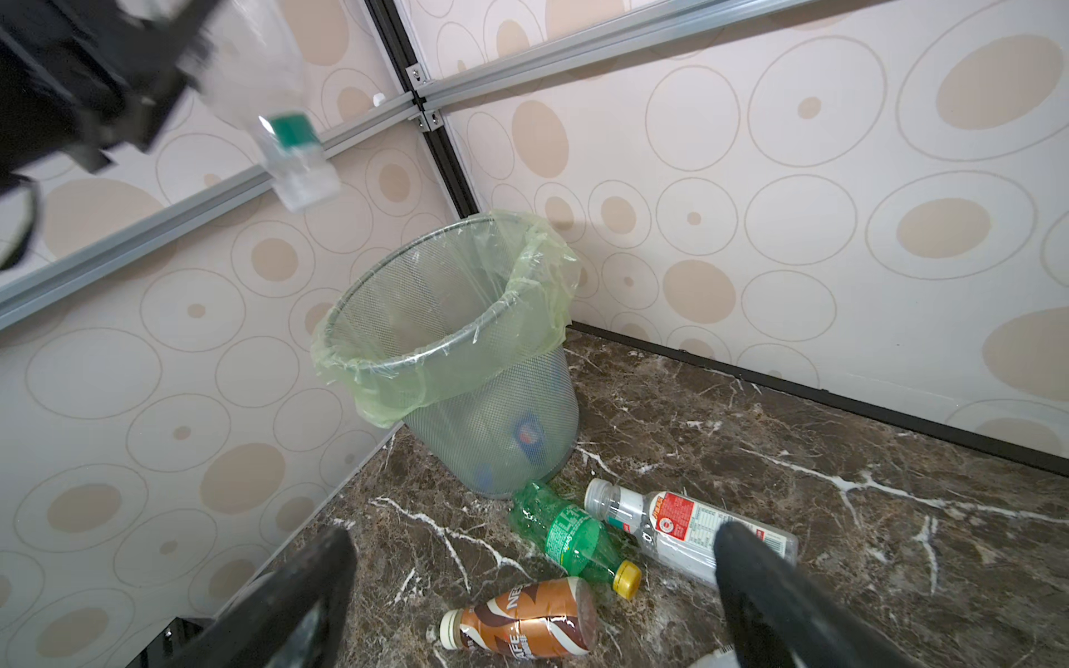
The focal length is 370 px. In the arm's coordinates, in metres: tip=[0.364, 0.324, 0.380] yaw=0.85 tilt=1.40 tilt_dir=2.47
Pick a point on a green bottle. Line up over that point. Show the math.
Green bottle: pixel (570, 539)
Where the gripper would land: below the image
Offset right in the image ~ -0.055 m
Offset up in the image ~ 0.147 m
Image right, in the arm's axes = (cos(yaw), sin(yaw)) = (cos(0.85), sin(0.85)) = (0.660, 0.751)
Image up, in the arm's axes = (-sin(yaw), cos(yaw)) = (-0.751, 0.660)
Move = offset right * image right + offset up * image up = -0.055 * (0.660, 0.751) + 0.147 * (-0.751, 0.660) = (-0.147, 0.056) m
New position = tip + move = (0.364, 0.324) + (-0.147, 0.056) = (0.217, 0.380) m
Length of the move = sqrt((-0.147)**2 + 0.056**2) = 0.157 m
Lined up before moving (within 0.02 m)? 0.157 >= 0.02, so no
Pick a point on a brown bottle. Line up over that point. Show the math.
Brown bottle: pixel (519, 628)
Where the gripper would land: below the image
Offset right in the image ~ -0.112 m
Offset up in the image ~ 0.080 m
Image right, in the arm's axes = (cos(yaw), sin(yaw)) = (cos(0.85), sin(0.85)) = (0.660, 0.751)
Image up, in the arm's axes = (-sin(yaw), cos(yaw)) = (-0.751, 0.660)
Move = offset right * image right + offset up * image up = -0.112 * (0.660, 0.751) + 0.080 * (-0.751, 0.660) = (-0.134, -0.031) m
New position = tip + move = (0.364, 0.324) + (-0.134, -0.031) = (0.230, 0.293) m
Length of the move = sqrt((-0.134)**2 + (-0.031)**2) = 0.138 m
Lined up before moving (within 0.02 m)? 0.138 >= 0.02, so no
